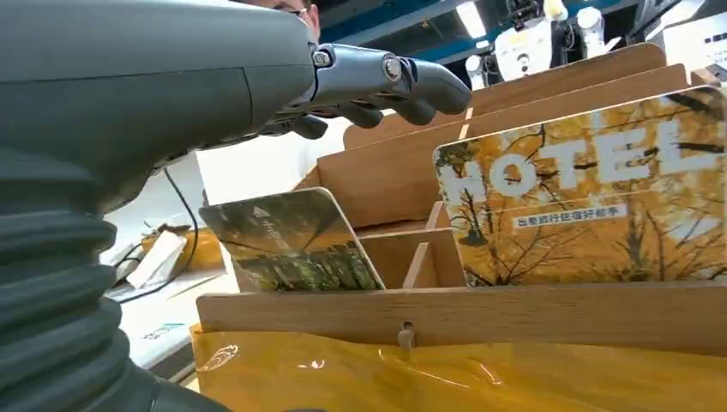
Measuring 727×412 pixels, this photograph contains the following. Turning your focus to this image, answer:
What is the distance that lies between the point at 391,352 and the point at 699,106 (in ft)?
0.293

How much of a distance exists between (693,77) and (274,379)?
0.202m

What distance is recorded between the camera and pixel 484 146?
0.267 feet

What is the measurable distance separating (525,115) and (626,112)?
4.84 inches

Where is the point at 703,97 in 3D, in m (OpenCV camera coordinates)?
(0.059, -0.019, 0.064)

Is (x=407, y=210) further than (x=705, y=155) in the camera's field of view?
Yes

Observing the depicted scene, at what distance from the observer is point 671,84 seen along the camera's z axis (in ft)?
0.531

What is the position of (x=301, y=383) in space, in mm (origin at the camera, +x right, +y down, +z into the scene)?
(-20, 58, 124)

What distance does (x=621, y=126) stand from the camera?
70 mm

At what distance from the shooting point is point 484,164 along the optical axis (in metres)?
0.083

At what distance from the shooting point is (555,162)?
7.7cm

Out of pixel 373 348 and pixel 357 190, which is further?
pixel 357 190

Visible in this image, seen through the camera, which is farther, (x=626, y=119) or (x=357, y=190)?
(x=357, y=190)

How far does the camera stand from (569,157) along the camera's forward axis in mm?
76

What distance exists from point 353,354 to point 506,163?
72 millimetres

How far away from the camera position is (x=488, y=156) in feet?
0.269

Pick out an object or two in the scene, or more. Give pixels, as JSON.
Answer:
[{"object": "green card", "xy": [292, 243]}]

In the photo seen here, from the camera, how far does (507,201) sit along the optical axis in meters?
0.084
